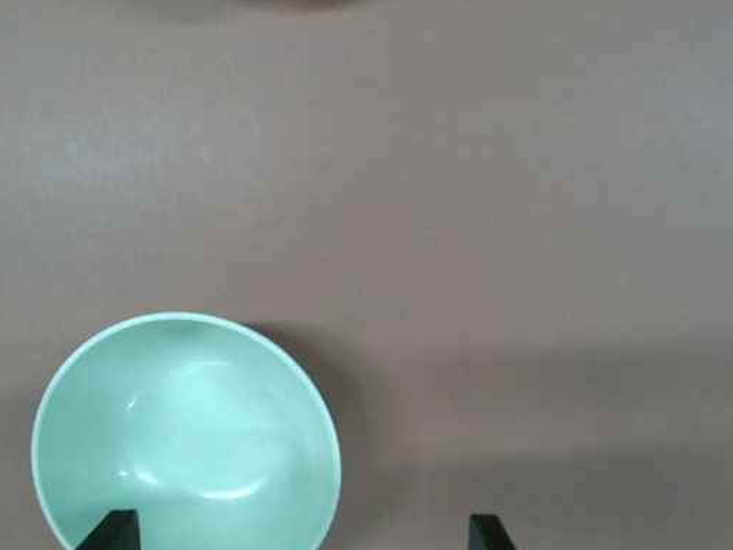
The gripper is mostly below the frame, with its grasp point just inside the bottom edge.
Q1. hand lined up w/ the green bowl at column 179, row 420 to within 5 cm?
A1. no

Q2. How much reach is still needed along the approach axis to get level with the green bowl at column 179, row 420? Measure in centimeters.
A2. The green bowl at column 179, row 420: 12 cm.

